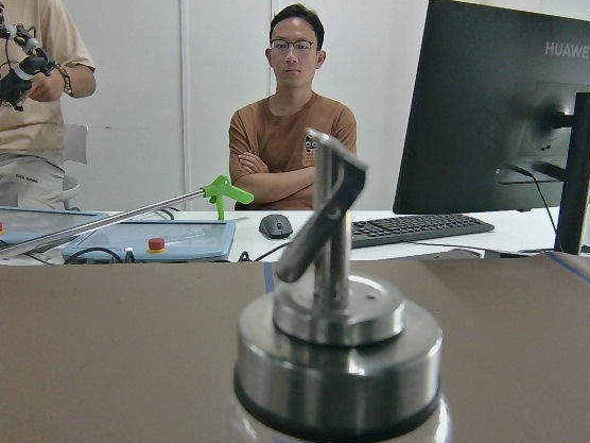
Measured from the camera, pixel (200, 146) is 2.519 metres away.
Comparing pixel (518, 234) with pixel (276, 325), the nearer to the camera is pixel (276, 325).
The 3D distance between pixel (564, 235) and pixel (469, 185) comes to 0.171 metres.
The camera depth at pixel (564, 235) is 0.786 metres.
Pixel (455, 238) and pixel (152, 240) differ in depth, and the closer of them is pixel (152, 240).
From where the picture was taken, pixel (469, 185) is about 0.801 metres away.
